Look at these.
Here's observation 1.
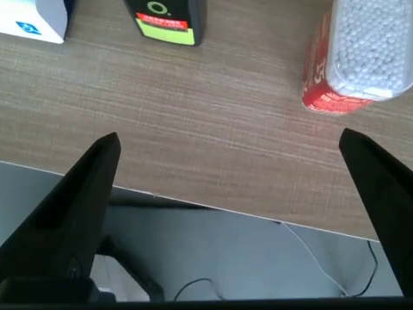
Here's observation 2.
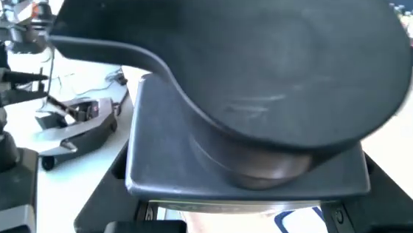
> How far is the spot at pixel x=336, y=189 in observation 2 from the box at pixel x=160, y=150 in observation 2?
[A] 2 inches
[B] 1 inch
A
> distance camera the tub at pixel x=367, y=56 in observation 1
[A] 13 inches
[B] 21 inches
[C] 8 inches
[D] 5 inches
C
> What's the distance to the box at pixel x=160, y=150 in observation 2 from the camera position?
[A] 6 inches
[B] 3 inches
B
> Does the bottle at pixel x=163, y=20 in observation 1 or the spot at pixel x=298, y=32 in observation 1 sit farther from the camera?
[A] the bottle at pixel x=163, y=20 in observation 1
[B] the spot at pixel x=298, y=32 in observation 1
B
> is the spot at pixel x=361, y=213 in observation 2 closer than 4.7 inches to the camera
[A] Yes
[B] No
A
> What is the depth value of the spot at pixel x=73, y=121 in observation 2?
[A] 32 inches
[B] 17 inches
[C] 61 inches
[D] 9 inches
C
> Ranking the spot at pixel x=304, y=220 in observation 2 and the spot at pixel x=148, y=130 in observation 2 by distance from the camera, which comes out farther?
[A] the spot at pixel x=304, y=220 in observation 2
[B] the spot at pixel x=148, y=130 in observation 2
A
